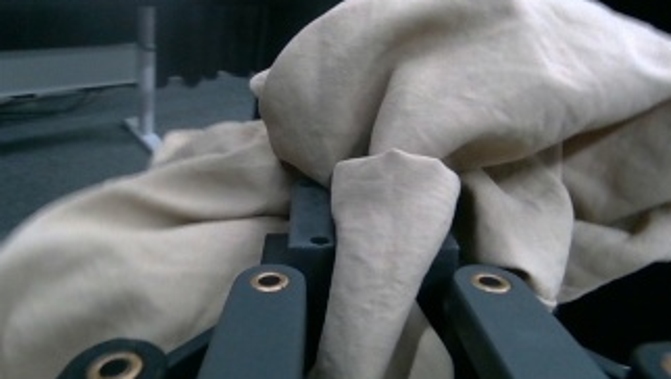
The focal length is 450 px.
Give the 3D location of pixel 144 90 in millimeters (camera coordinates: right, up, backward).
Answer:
(-698, 362, -1609)

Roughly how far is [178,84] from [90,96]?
1.330ft

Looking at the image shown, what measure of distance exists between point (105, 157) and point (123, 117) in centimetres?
28.3

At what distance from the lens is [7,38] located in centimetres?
130.0

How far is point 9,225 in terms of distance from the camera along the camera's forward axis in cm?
123.4

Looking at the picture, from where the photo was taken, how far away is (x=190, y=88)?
210.4 cm

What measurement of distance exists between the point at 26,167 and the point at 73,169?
5.68 inches

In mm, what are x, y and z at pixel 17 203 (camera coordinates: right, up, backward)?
(-964, -41, -1308)

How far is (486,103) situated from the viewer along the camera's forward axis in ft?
0.299

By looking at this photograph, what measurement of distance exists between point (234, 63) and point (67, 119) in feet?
2.964

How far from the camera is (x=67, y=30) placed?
4.562 ft

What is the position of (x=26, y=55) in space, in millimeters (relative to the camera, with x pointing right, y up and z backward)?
(-961, 418, -1338)

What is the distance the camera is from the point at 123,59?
5.007 feet

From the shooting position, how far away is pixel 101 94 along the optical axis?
1.871 m

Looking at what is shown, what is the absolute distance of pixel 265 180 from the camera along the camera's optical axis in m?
0.112

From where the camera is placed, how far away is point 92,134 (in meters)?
1.653
